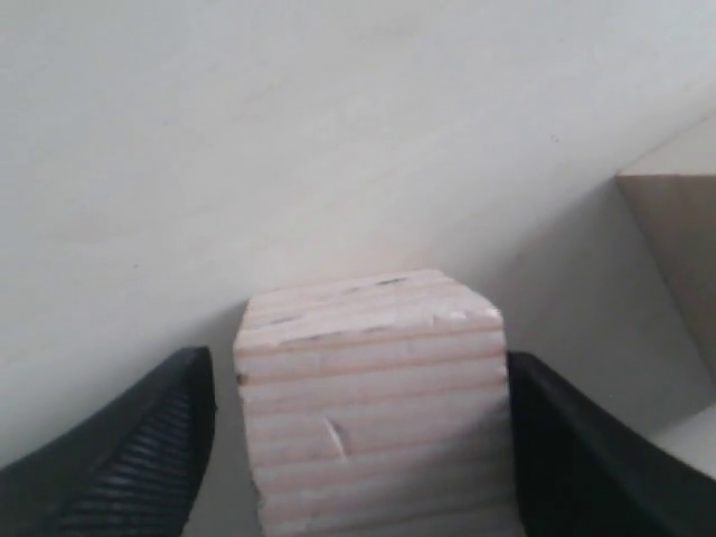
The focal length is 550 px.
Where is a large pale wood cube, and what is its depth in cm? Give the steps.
Location: (374, 377)
Endpoints: (245, 420), (507, 400)
Size in pixels = sqrt((507 - 245)**2 + (420 - 400)**2) = 263 px
Real size ~ 4.9 cm
Depth = focal length * real size / size in pixels = 550 * 4.9 / 263 = 10.2 cm
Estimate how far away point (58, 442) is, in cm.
7.9
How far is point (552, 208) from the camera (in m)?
0.153
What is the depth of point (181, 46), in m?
0.137
